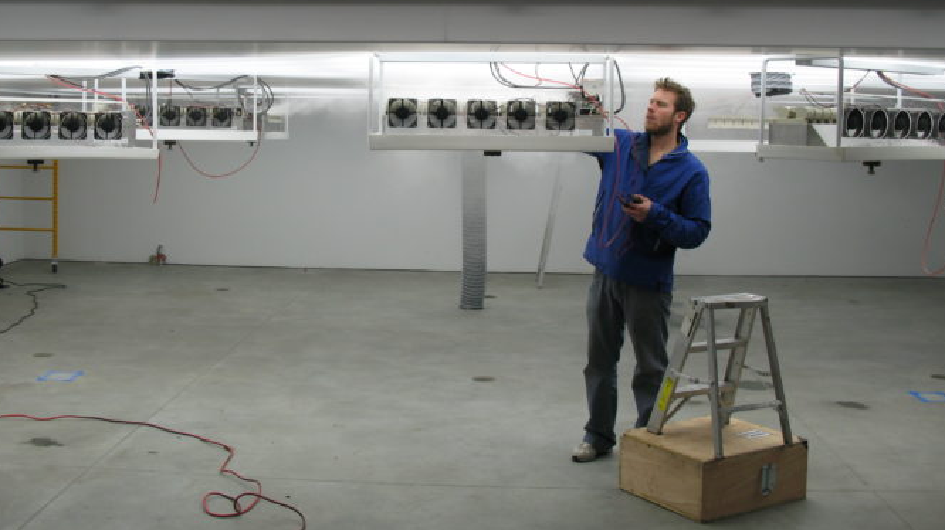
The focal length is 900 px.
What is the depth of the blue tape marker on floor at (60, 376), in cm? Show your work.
Endpoints: (37, 376), (82, 375)
True size ≈ 27.0 cm
Apparent size = √((82 − 37)² + (376 − 375)²) = 45 px
Depth = focal length × true size / apparent size = 900 × 27.0 / 45 = 540.0 cm
